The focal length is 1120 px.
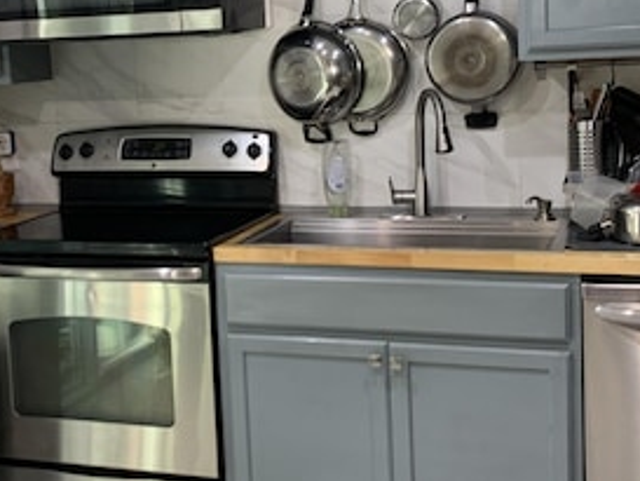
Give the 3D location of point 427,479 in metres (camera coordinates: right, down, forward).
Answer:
(0.27, 0.61, 2.99)

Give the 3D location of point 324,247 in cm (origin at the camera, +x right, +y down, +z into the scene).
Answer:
(1, 2, 296)

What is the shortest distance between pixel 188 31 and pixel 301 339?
3.06 ft

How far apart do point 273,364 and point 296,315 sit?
0.51ft

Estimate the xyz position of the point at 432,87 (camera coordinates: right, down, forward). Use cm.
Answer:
(33, -45, 337)

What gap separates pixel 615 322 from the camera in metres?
2.77

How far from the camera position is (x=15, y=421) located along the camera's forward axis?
3254 mm

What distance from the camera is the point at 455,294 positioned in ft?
9.39

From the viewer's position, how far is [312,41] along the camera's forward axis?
3389mm

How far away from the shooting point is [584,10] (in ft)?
9.82

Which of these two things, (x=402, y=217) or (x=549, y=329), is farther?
(x=402, y=217)

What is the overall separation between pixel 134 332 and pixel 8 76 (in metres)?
0.99

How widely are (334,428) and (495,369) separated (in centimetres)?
46

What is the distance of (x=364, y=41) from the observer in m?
3.40

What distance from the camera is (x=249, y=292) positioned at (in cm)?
302

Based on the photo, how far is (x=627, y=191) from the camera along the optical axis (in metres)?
2.97

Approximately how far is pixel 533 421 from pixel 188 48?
1.59m

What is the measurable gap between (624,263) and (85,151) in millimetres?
1818

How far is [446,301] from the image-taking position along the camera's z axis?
9.43 feet
